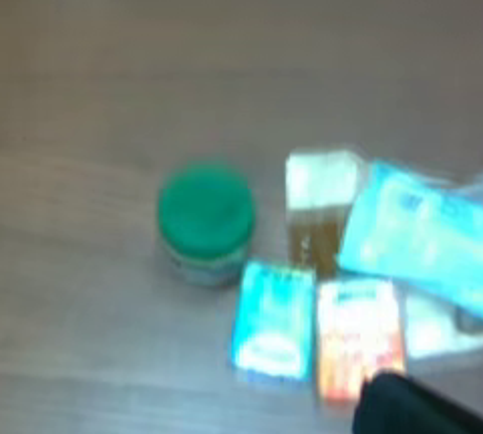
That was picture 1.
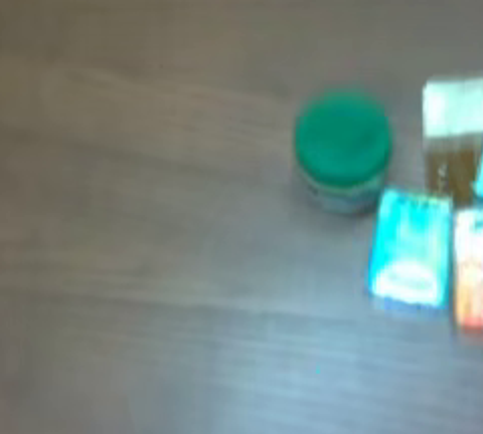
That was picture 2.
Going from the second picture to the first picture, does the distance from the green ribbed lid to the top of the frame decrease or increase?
Increase
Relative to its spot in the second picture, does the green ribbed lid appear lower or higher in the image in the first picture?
Lower
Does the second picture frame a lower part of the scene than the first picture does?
Yes
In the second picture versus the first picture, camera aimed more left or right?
Left
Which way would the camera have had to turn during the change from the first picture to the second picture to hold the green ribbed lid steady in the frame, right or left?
Right
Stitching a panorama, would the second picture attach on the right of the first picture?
No
